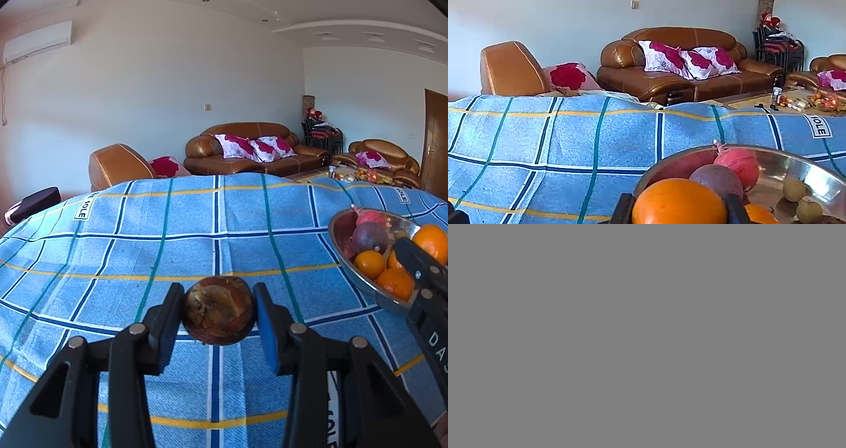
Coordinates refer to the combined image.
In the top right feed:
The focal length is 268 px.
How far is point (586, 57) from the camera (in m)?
2.514
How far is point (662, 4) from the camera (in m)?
2.882
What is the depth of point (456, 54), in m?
1.630
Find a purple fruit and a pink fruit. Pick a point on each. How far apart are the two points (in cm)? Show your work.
Purple fruit: pixel (716, 181), depth ~ 22.9 cm
Pink fruit: pixel (738, 161), depth ~ 26.9 cm
Gap across the image ~ 3.1 cm
Depth gap = 26.9 - 22.9 = 4.0 cm
Distance = sqrt(gap across the image**2 + depth gap**2) = sqrt(3.1**2 + 4.0**2) = 5.1 cm
